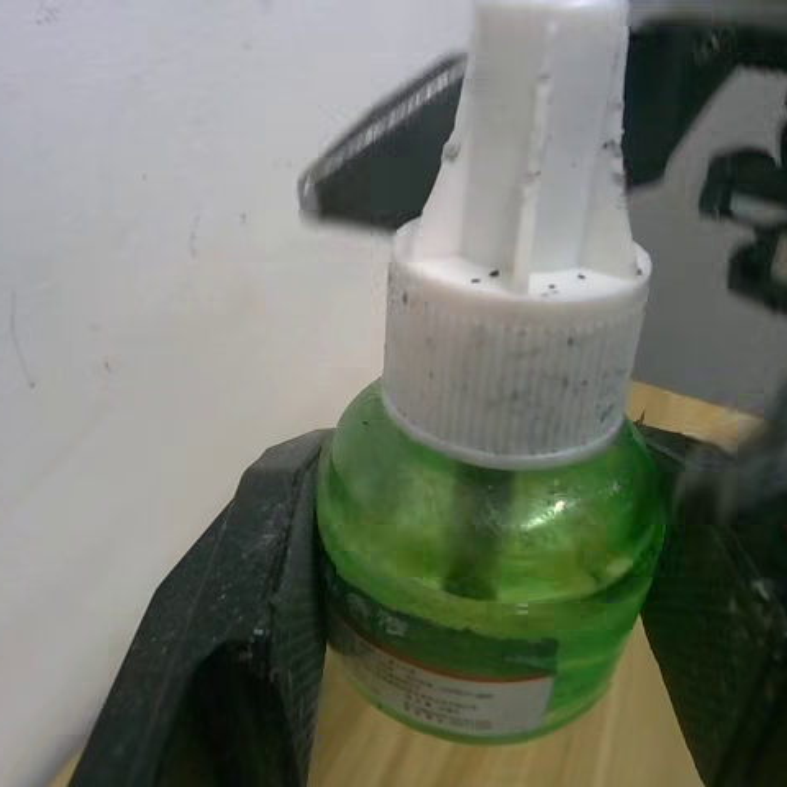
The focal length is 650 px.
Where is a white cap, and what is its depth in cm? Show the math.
Location: (518, 271)
Opposite edges: (412, 223), (631, 239)
Span in pixels = √((631 - 412)² + (239 - 223)²) = 220 px
Real span ≈ 2.1 cm
Depth = focal length × real span / span in pixels = 650 × 2.1 / 220 = 6.2 cm
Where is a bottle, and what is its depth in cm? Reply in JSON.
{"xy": [494, 507], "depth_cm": 6.2}
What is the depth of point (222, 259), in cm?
31.6
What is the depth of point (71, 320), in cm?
25.6
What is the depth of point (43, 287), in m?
0.242
